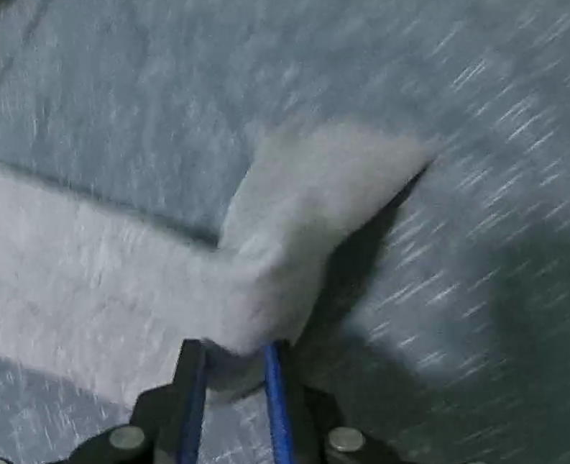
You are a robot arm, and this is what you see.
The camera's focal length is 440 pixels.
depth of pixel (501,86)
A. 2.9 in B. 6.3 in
B
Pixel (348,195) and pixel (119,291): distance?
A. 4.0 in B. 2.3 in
A
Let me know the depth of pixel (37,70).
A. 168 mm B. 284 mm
B
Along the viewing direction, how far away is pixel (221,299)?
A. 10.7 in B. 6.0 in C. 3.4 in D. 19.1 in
B
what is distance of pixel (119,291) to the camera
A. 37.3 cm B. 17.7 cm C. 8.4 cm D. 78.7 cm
B
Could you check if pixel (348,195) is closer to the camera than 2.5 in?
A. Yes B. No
B
